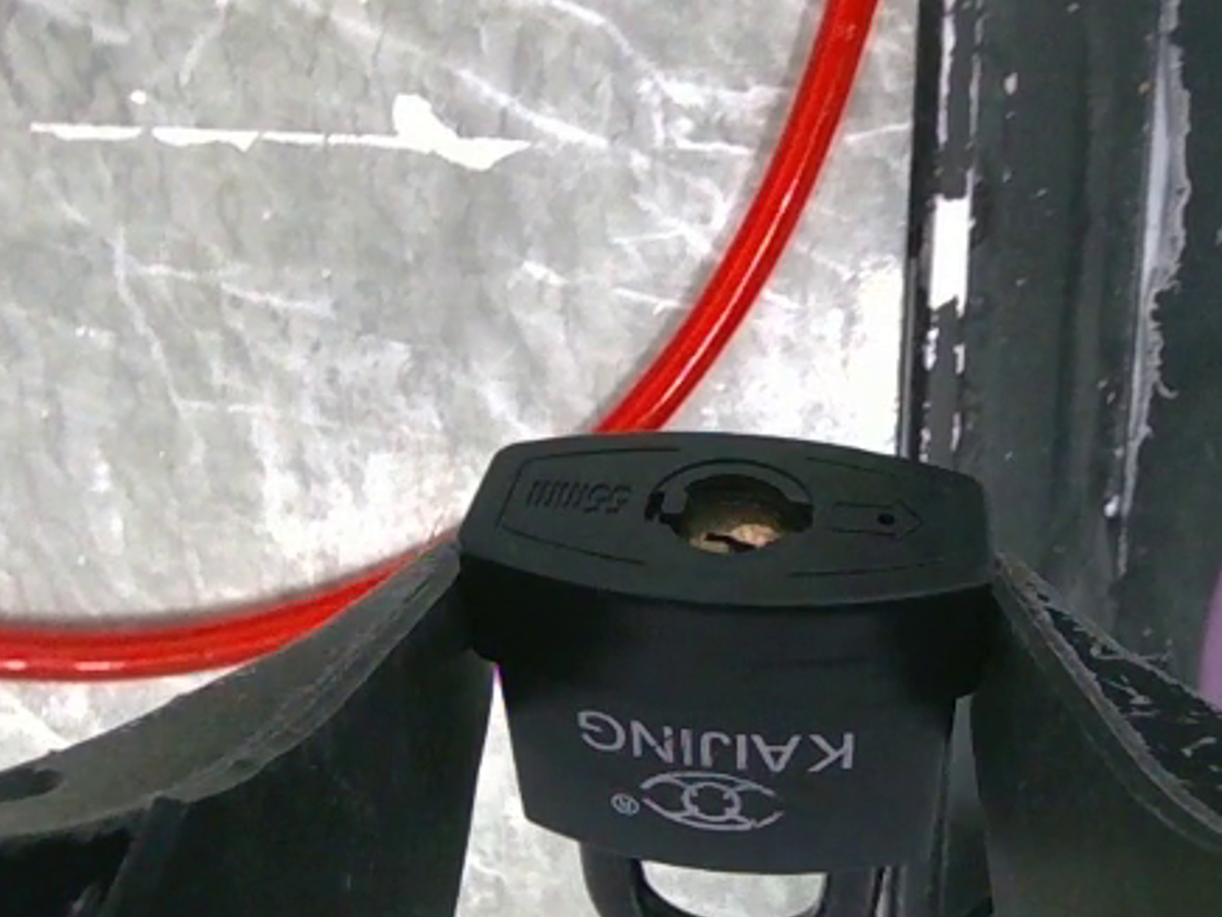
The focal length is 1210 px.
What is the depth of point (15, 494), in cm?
30.1
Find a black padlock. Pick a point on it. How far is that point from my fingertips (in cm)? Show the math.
Where the fingertips would meet: at (740, 576), depth ≈ 14.9 cm
Black padlock: at (721, 581), depth ≈ 12.1 cm
Forward = object depth − fingertip depth = 12.1 − 14.9 = -2.8 cm
Right of the fingertips ≈ -0.1 cm
Down from the fingertips ≈ -0.3 cm
Total distance = √(forward² + right² + down²) = √((-2.8)² + (-0.1)² + (-0.3)²) = 2.8 cm
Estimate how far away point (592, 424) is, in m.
0.325
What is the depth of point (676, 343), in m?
0.319
